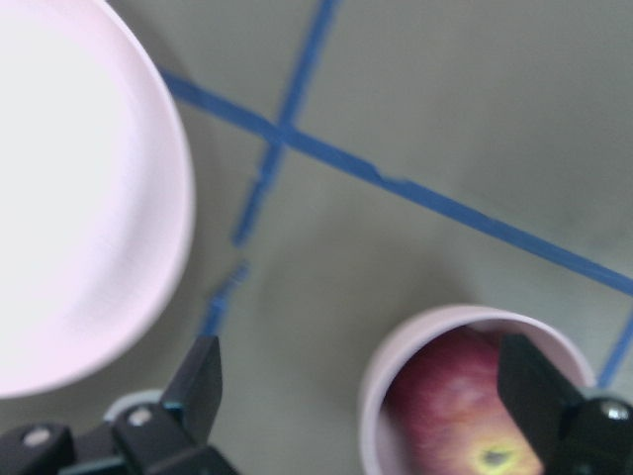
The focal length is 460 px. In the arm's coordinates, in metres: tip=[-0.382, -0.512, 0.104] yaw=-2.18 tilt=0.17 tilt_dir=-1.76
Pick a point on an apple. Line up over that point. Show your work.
Apple: pixel (460, 430)
Going straight down, the gripper lands at: (322, 280)
Gap right in the image: about 0.056 m
Gap up in the image: about -0.060 m
Image right, in the arm's axes = (cos(yaw), sin(yaw)) = (cos(-2.18), sin(-2.18)) = (-0.572, -0.820)
Image up, in the arm's axes = (-sin(yaw), cos(yaw)) = (0.820, -0.572)
Move = gap right * image right + gap up * image up = 0.056 * (-0.572, -0.820) + (-0.060) * (0.820, -0.572) = (-0.081, -0.012) m
Target = tip + move = (-0.382, -0.512) + (-0.081, -0.012) = (-0.463, -0.524) m
Length of the move = sqrt((-0.081)^2 + (-0.012)^2) = 0.082 m
Lined up before moving (within 0.02 m)? 0.082 >= 0.02, so no
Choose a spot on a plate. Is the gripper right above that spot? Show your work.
Plate: pixel (97, 198)
Going straight down, the gripper lands at: (322, 280)
Gap right in the image: about -0.113 m
Gap up in the image: about 0.048 m
Image right, in the arm's axes = (cos(yaw), sin(yaw)) = (cos(-2.18), sin(-2.18)) = (-0.572, -0.820)
Image up, in the arm's axes = (-sin(yaw), cos(yaw)) = (0.820, -0.572)
Move = gap right * image right + gap up * image up = -0.113 * (-0.572, -0.820) + 0.048 * (0.820, -0.572) = (0.104, 0.065) m
Target = tip + move = (-0.382, -0.512) + (0.104, 0.065) = (-0.278, -0.447) m
Length of the move = sqrt(0.104^2 + 0.065^2) = 0.123 m
Lined up (within 0.02 m)? 0.123 >= 0.02, so no
